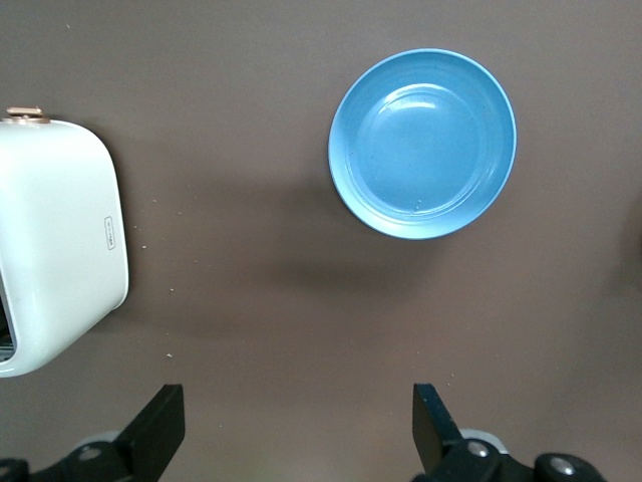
In which direction and by how much should the end effector translate sideways to align with the blue plate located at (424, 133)?
4.7 in to the right.
If you want to line up with the white toaster, is it a left or a right move?
Left.
How far in front of the tool tip does the white toaster sit along the tool axis, ignoring sideways offset?
Approx. 7.9 in.
Along the approach direction, how far must the gripper still advance to reach the blue plate?
Approx. 11.0 in.
